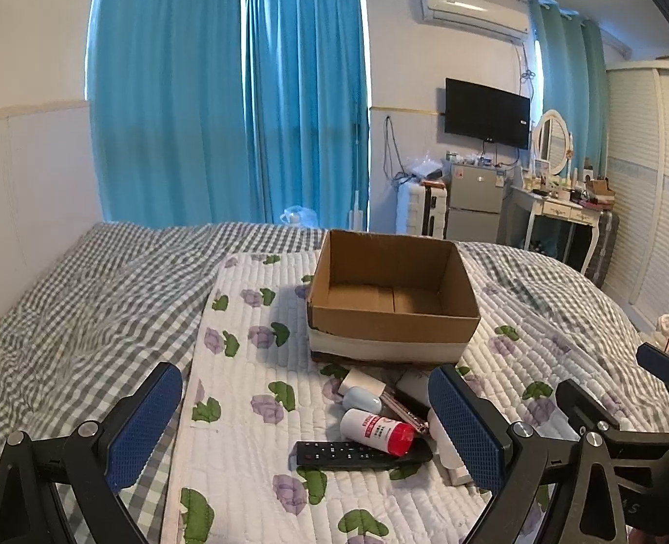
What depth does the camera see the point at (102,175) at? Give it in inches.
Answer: About 33.4in
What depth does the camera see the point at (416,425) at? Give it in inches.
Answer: About 12.0in
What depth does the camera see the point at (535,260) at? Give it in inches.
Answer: About 26.8in
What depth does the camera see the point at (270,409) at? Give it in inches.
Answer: About 13.0in
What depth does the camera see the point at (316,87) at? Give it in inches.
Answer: About 79.4in
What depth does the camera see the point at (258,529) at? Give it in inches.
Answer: About 6.4in
